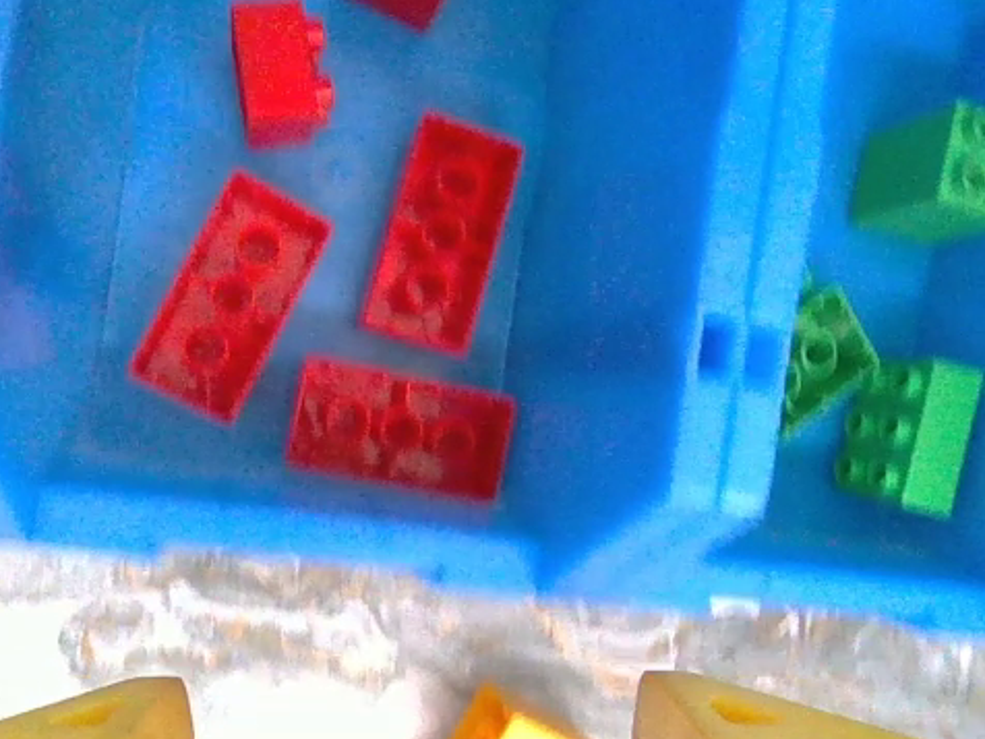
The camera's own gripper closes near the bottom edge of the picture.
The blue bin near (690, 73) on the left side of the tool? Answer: no
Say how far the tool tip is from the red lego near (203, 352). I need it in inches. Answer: around 6.2in
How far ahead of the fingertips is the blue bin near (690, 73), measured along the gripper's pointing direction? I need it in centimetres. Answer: around 12.5cm
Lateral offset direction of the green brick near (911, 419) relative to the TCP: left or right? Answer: right
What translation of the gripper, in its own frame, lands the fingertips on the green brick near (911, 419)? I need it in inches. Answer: right: 6.4in, then down: 1.7in, then forward: 6.6in
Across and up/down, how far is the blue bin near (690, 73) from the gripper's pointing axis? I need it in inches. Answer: right: 2.4in, then up: 2.5in
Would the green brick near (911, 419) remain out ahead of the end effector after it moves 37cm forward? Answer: no
